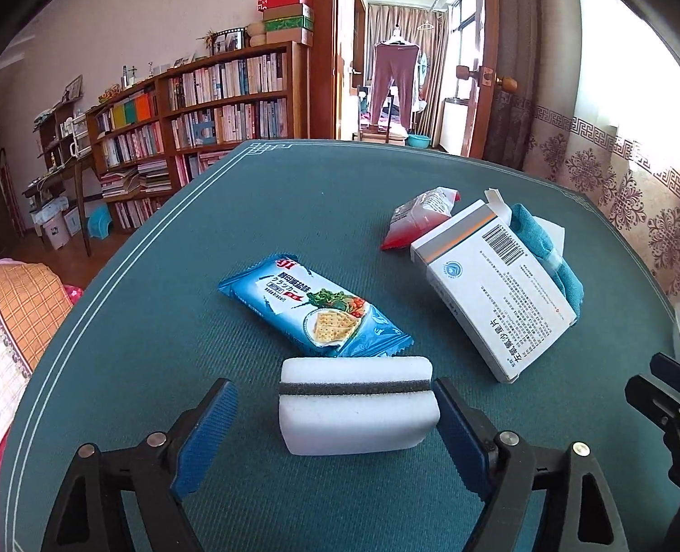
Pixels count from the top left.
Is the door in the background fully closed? No, it's open.
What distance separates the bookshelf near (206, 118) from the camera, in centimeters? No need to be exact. 123
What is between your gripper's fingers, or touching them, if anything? A white block with a dark grey stripe.
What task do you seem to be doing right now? I seem to be picking up or placing a white sponge-like block on a table with other small items.
